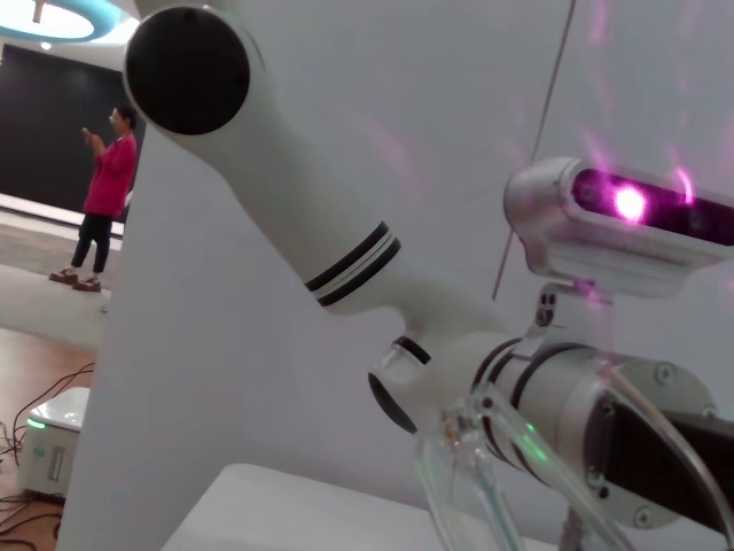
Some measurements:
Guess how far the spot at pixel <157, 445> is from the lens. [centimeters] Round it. 73cm.
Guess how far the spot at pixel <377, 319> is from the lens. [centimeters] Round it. 71cm.
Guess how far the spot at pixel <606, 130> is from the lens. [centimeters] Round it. 68cm.
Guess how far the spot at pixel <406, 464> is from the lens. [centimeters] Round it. 71cm.
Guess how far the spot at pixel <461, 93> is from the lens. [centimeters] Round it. 69cm.
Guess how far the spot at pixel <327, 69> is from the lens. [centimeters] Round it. 69cm.
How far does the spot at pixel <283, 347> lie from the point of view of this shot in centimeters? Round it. 71cm.
